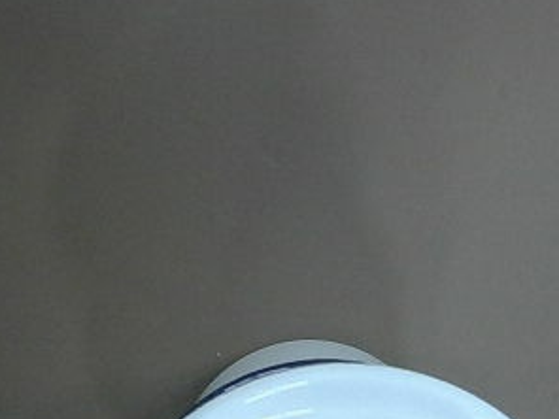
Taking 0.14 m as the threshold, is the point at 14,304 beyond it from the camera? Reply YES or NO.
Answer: YES
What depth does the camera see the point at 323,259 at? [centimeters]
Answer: 32.8 cm
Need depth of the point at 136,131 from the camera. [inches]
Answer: 12.9 in
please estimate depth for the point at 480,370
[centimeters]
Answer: 32.8 cm
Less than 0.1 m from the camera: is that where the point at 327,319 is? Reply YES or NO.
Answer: NO
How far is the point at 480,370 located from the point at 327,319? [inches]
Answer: 2.4 in
